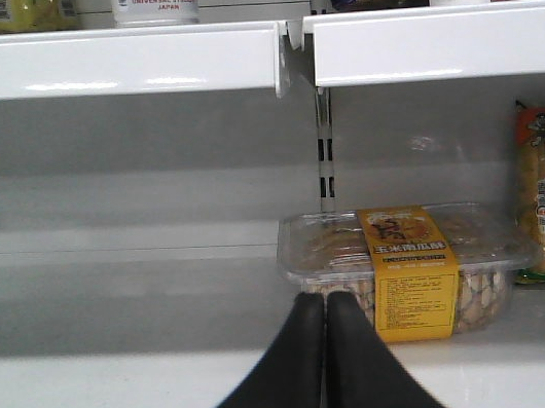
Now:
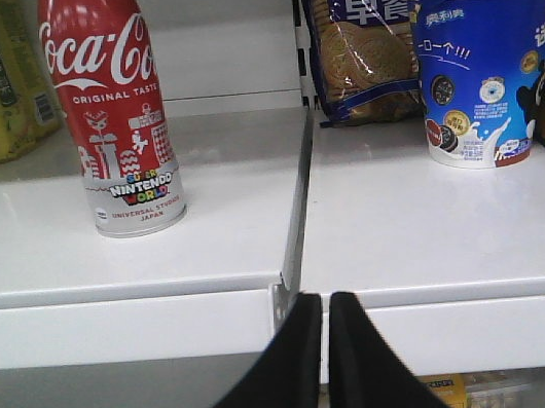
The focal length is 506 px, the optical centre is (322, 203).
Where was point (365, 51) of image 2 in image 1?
out of view
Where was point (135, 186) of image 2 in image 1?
out of view
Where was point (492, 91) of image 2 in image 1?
out of view
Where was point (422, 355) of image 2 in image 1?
[413, 63]
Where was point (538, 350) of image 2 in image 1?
[520, 60]
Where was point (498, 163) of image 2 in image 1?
out of view
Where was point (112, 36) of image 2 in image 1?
out of view
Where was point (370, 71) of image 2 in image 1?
out of view
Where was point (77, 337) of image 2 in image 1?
[96, 69]
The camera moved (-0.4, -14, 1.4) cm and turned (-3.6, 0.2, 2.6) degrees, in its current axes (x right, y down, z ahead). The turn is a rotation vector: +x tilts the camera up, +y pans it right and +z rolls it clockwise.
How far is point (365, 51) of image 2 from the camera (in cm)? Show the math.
In image 1: out of view, so can't triangulate
Depth by eye ~ 42.6 cm
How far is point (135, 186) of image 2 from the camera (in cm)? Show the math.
In image 1: out of view, so can't triangulate
Depth by eye ~ 27.6 cm
